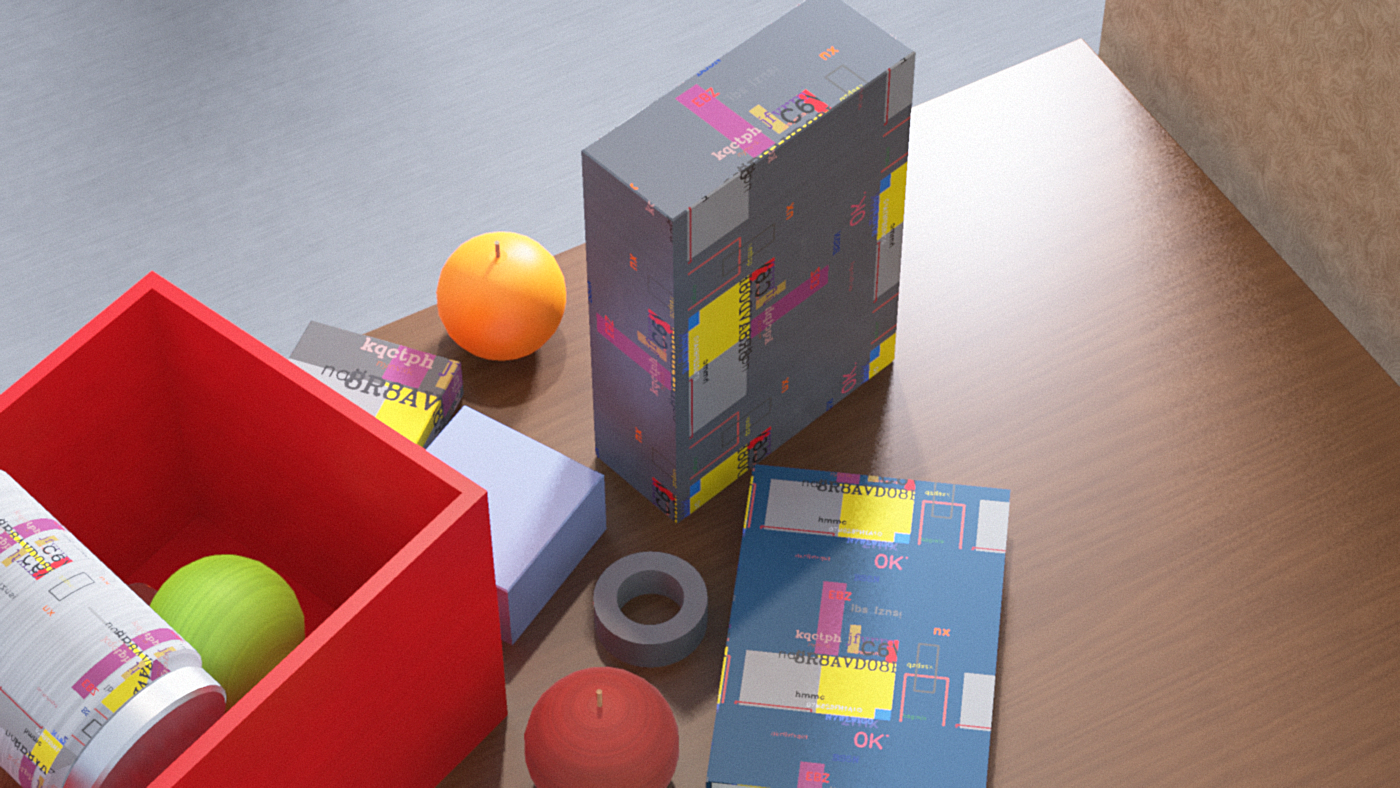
> How far back from the lens is the box near 746,251? In m, please.
1.42 m.
> Could you figure out which of the spot at pixel 545,332 and the spot at pixel 259,337 is farther away?
The spot at pixel 259,337.
> how far between the spot at pixel 268,633 and the box near 746,251
In m, please.
0.28 m.
> The spot at pixel 1171,343 or the spot at pixel 453,101, which one's closer?
The spot at pixel 1171,343.
